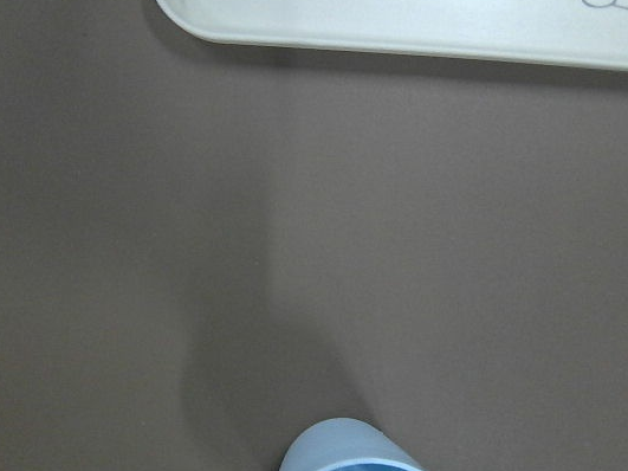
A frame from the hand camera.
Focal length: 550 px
Operator: Find the depth of the spot at x=266, y=243. Use mm. A rough figure will do.
Robot: Roughly 267 mm
Operator: Taking depth into account, what's the distance between the spot at x=99, y=294 and the spot at x=18, y=101? Use mm. A rough figure will do.
Robot: Roughly 99 mm
Operator: Under 150 mm from the camera, the spot at x=99, y=294? Reply YES or NO.
Robot: NO
Operator: At what distance from the camera does the spot at x=18, y=101 appear? Use mm. A rough figure will do.
Robot: Roughly 262 mm
Operator: Distance of the spot at x=62, y=60 from the lens? Use mm. A rough figure will do.
Robot: Roughly 264 mm
